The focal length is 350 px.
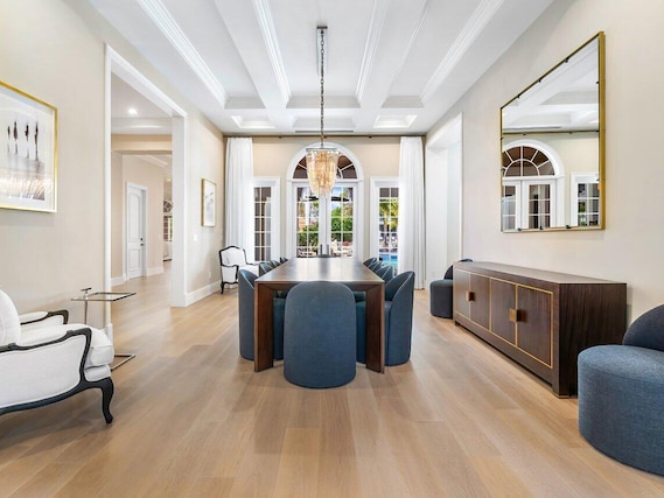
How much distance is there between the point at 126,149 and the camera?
7225 mm

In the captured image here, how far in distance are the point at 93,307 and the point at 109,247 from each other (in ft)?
1.97

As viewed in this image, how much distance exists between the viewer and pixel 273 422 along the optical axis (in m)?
2.02

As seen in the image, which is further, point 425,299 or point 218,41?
point 425,299

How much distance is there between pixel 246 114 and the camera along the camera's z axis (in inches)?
243

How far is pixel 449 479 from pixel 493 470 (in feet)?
0.74

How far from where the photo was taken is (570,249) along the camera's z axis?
290 cm

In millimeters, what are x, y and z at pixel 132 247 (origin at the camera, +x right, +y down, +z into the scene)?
(-5007, -31, 8766)

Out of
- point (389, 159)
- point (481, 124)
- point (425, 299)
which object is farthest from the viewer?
point (389, 159)

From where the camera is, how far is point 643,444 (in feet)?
5.36

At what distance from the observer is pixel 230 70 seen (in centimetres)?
479

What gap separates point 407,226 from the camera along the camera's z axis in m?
7.06

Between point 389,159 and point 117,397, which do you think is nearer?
point 117,397

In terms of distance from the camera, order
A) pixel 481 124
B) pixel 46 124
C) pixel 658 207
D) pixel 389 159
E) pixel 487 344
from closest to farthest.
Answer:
pixel 658 207 < pixel 46 124 < pixel 487 344 < pixel 481 124 < pixel 389 159

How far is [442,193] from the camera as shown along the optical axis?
696 centimetres

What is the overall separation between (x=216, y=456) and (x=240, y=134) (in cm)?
654

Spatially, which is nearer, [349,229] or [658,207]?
[658,207]

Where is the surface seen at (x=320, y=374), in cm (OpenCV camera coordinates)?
(-8, 88, 248)

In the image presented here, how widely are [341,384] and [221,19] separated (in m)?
3.69

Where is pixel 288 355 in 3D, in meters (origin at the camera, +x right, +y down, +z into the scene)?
(-0.32, 0.77, 2.56)

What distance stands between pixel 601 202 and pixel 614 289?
0.65m

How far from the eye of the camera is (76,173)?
116 inches

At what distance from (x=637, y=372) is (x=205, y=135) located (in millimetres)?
6375
